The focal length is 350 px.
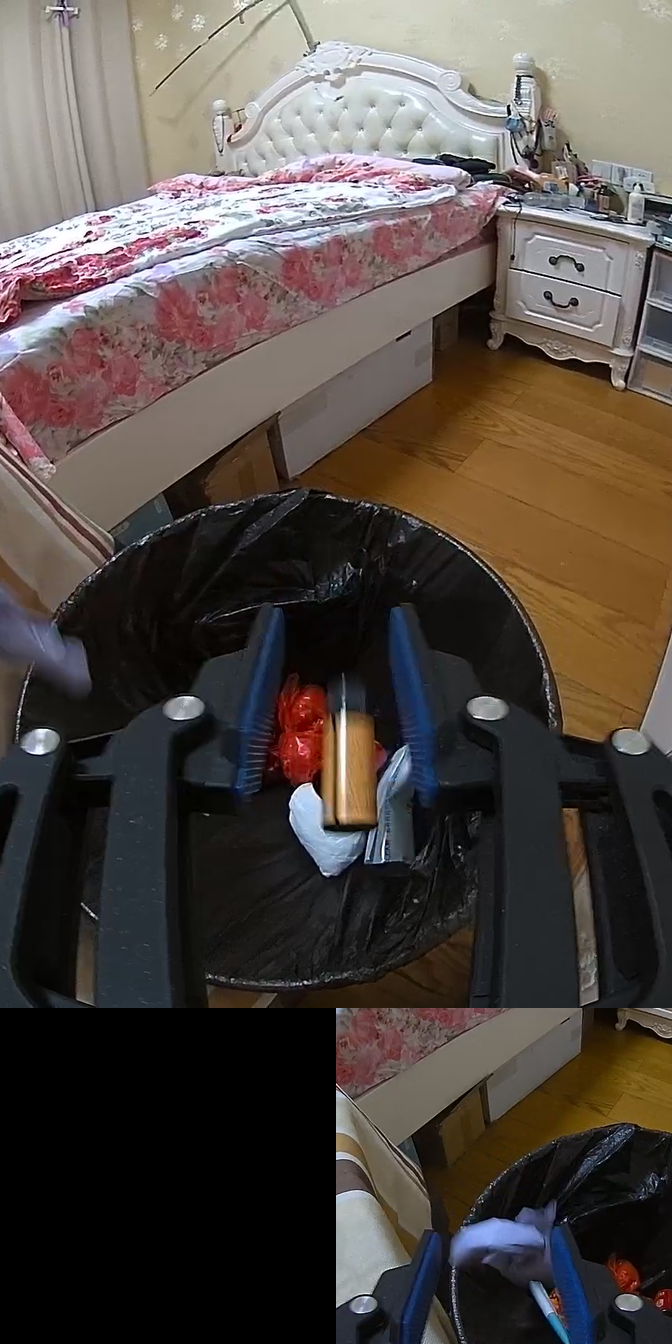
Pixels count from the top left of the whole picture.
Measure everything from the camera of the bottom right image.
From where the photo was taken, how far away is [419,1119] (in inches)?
30.98

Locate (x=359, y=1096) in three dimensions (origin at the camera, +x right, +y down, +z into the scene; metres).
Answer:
(-0.279, -0.151, 0.607)

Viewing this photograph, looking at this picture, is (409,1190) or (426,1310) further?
(409,1190)

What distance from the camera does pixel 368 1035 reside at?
0.553 meters

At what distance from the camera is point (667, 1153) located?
27.9 centimetres

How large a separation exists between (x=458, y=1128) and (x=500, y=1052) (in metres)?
0.251

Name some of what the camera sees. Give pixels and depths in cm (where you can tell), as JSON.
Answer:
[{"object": "trash bin", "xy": [631, 1169], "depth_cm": 28.7}, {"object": "crumpled blue cloth", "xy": [507, 1242]}]

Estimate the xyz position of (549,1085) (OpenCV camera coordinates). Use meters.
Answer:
(0.177, -0.349, 1.284)

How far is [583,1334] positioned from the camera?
0.238 ft

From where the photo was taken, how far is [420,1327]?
8.0cm

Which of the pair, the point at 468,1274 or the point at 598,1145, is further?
the point at 598,1145

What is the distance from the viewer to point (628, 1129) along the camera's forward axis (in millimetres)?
278

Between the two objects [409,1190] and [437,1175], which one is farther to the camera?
[437,1175]

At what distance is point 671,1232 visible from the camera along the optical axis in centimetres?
29.0

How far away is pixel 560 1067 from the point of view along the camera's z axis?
4.414ft

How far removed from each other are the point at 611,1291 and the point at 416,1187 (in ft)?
1.032

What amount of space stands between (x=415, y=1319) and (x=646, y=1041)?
1751 millimetres

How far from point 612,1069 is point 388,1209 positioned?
1.296 m
